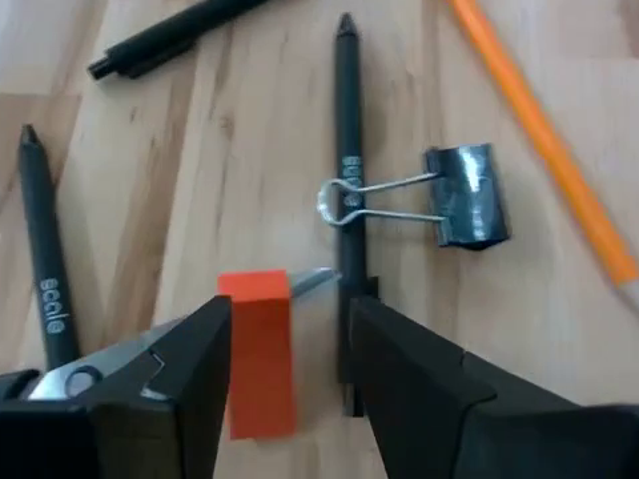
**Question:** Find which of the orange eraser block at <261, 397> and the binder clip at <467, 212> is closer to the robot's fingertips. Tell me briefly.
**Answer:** The orange eraser block — that one's closer.

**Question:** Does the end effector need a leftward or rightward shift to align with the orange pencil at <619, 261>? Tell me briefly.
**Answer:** Going by the photo, right.

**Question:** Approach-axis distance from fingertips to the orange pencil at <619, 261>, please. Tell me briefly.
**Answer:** Something like 1.1 inches.

